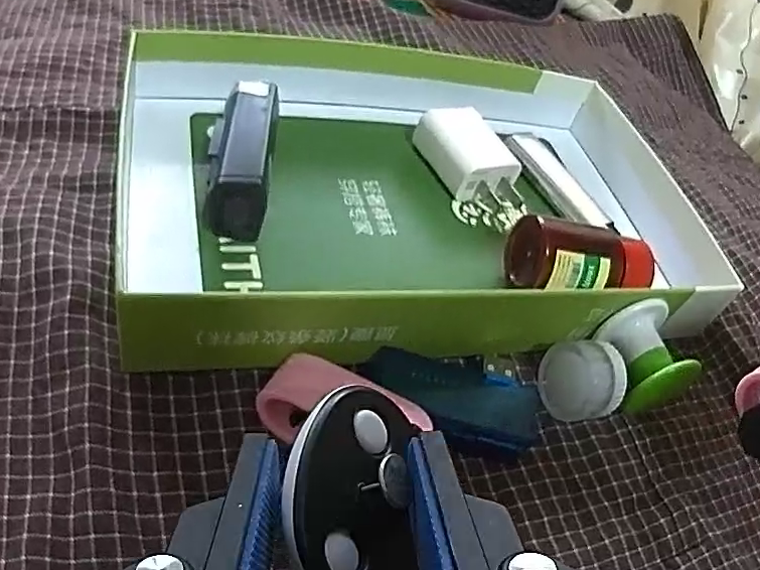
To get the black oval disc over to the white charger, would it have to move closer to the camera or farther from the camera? farther
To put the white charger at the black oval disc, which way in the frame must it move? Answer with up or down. down
